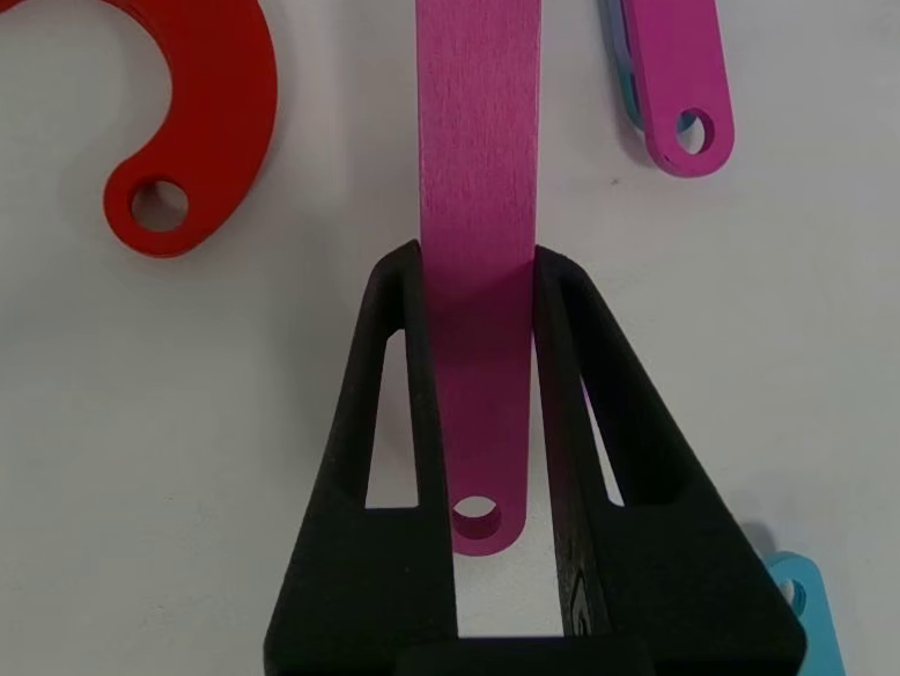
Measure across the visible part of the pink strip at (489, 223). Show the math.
Real size ≈ 1.7 cm
Edges: (421, 223), (533, 223)
Size in the image = 533 - 421 = 112 px
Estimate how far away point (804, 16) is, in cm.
17.6
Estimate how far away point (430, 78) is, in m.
0.105
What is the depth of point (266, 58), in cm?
13.3
